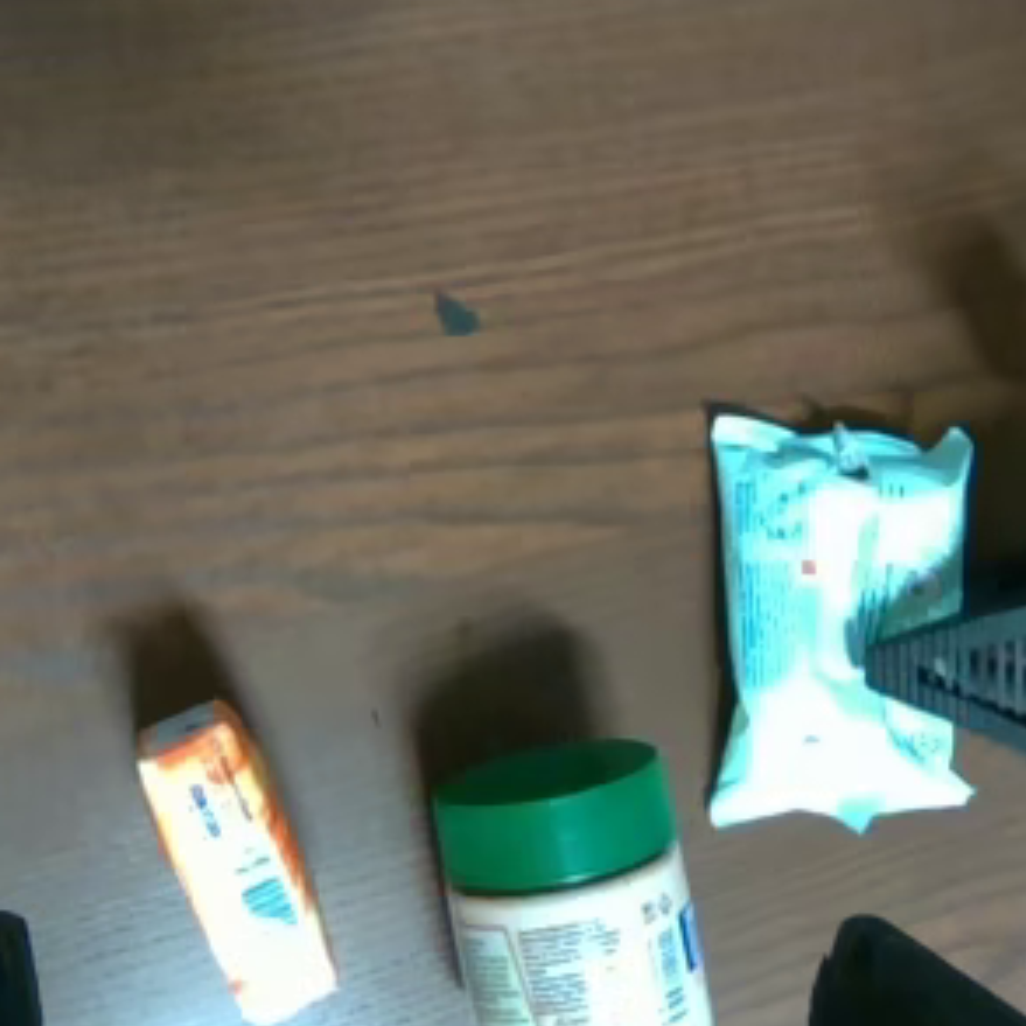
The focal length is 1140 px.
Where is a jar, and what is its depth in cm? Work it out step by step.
Pixel: (555, 821)
Endpoints: (460, 948), (686, 902)
Size in pixels = sqrt((686 - 460)^2 + (948 - 902)^2) = 231 px
Real size: about 6.2 cm
Distance = focal length * real size / size in pixels = 1140 * 6.2 / 231 = 30.6 cm
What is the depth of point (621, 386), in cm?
36.4
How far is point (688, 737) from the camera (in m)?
0.37
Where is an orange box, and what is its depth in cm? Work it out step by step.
Pixel: (225, 838)
Endpoints: (182, 886), (293, 842)
Size in pixels = sqrt((293 - 182)^2 + (886 - 842)^2) = 119 px
Real size: about 2.9 cm
Distance = focal length * real size / size in pixels = 1140 * 2.9 / 119 = 27.8 cm
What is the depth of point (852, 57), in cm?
38.9
